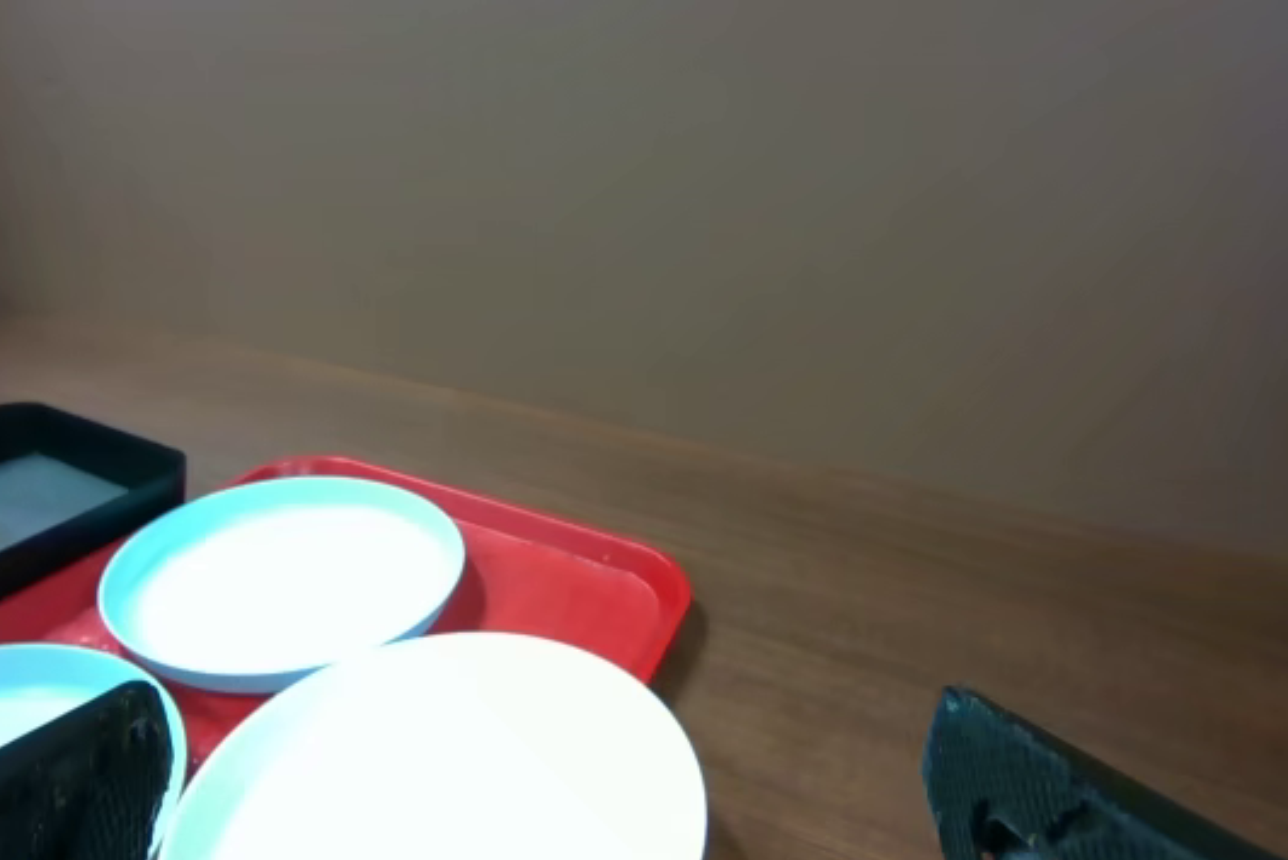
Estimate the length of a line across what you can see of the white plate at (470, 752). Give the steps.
Real size ≈ 18.0 cm
Edge pixels: (216, 752), (691, 752)
Size in pixels = 691 - 216 = 475 px
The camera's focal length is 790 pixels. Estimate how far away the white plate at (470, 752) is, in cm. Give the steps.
Distance from the camera = focal length × real size / size in pixels = 790 × 18.0 / 475 = 29.9 cm
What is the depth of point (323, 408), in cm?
65.5
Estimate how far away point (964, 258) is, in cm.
51.2
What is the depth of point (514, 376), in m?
0.69
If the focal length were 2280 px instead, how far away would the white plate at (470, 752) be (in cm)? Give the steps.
Distance from the camera = focal length × real size / size in pixels = 2280 × 18.0 / 475 = 86.4 cm
